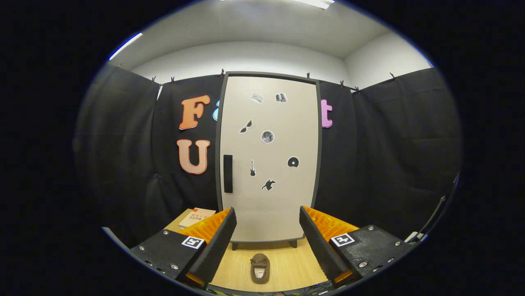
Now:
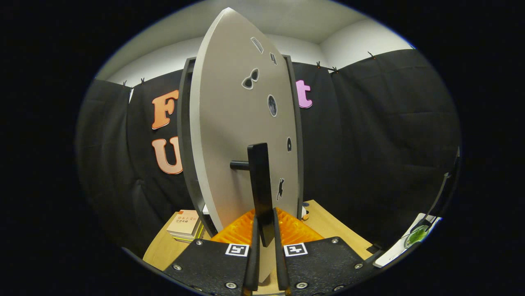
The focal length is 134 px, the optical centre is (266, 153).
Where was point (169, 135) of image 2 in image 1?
[195, 137]
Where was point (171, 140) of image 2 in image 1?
[197, 143]
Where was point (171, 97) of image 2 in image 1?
[201, 101]
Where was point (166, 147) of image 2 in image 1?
[190, 148]
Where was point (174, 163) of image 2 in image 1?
[196, 163]
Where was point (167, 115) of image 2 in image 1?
[196, 118]
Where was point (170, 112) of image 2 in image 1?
[198, 115]
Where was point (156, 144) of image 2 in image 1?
[180, 143]
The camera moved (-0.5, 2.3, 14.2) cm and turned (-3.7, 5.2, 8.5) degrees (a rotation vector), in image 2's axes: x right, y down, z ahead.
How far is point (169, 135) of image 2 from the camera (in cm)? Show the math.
In image 1: (195, 137)
Lens distortion: too large to triangulate
Estimated depth ≈ 69.9 cm
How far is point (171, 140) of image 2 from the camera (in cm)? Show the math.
In image 1: (197, 143)
Lens distortion: too large to triangulate
Estimated depth ≈ 70.6 cm
